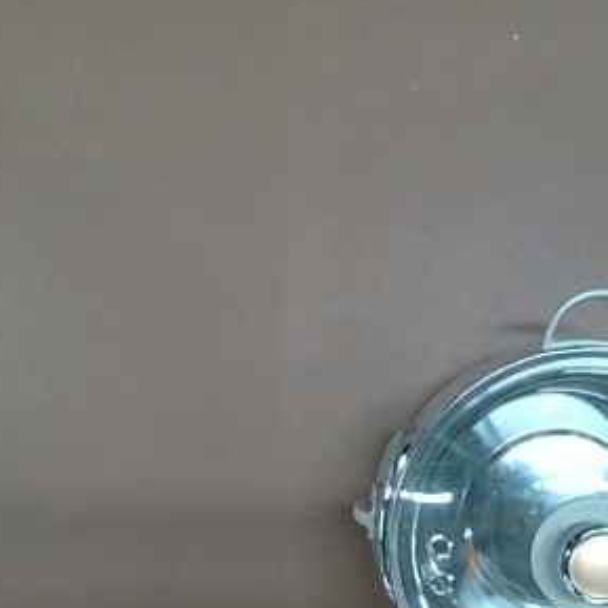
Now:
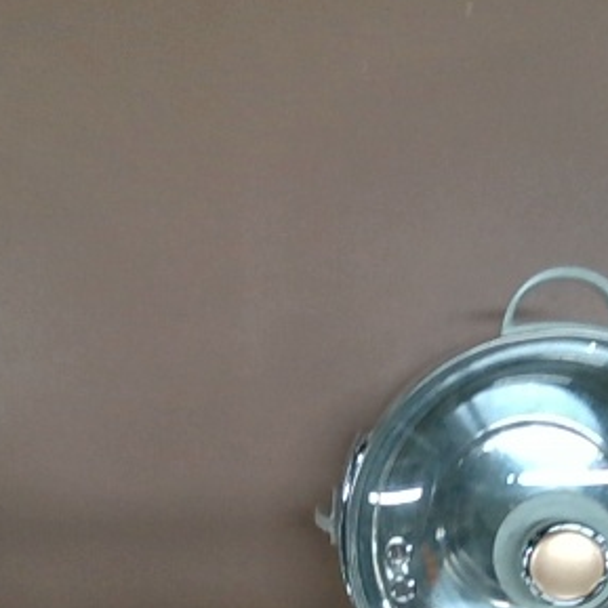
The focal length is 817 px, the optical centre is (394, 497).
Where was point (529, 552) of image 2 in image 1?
[567, 553]
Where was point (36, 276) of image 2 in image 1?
[86, 269]
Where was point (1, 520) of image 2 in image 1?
[38, 504]
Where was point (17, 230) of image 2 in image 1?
[70, 223]
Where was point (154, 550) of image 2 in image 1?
[187, 538]
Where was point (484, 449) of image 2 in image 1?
[513, 454]
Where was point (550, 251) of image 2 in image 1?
[582, 270]
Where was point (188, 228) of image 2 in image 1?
[236, 230]
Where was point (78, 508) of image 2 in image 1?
[115, 495]
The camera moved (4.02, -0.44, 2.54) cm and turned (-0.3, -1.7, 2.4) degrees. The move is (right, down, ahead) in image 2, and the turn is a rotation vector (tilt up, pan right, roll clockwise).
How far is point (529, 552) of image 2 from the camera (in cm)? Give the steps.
In image 1: (567, 553)
Lens distortion: small
Corrected for the turn = (567, 553) rotated by (0.3, 1.7, -2.4) degrees = (595, 541)
Parallax in x = 595 - 529 = 66 px
Pixels from centre = 595 - 394 = 201 px
Depth = (focal length * move right - pixels from centre * move ahead) / parallax = (817 * 4.02 - 201 * 2.54) / 66 = (3284.34 - 510.54) / 66 = 2773.8 / 66 = 42.0 cm
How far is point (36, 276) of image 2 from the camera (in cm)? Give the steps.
In image 1: (86, 269)
Lens distortion: small
Corrected for the turn = (86, 269) rotated by (0.3, 1.7, -2.4) degrees = (104, 279)
Parallax in x = 104 - 36 = 68 px
Pixels from centre = 104 - 394 = -290 px
Depth = (focal length * move right - pixels from centre * move ahead) / parallax = (817 * 4.02 - (-290) * 2.54) / 68 = (3284.34 - (-736.6)) / 68 = 4020.94 / 68 = 59.1 cm
